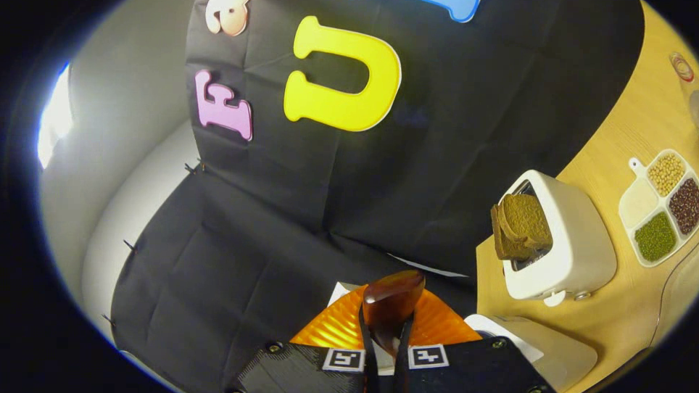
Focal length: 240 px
The single toaster near column 559, row 238 has a depth from the camera of 18.5 centimeters.
Given the point at column 388, row 79 and the point at column 464, row 217, the farther one from the lens is the point at column 464, row 217.
The range from the camera to the point at column 409, row 91 is 43.5 centimeters.
Between the point at column 341, row 86 and the point at column 305, row 149, the object deeper in the scene is the point at column 305, row 149.
Comparing the point at column 311, row 154 and the point at column 438, row 155, the more distant object is the point at column 311, row 154.
From the point at column 464, row 217 to the single toaster near column 559, row 238 it is 42.1 centimeters.
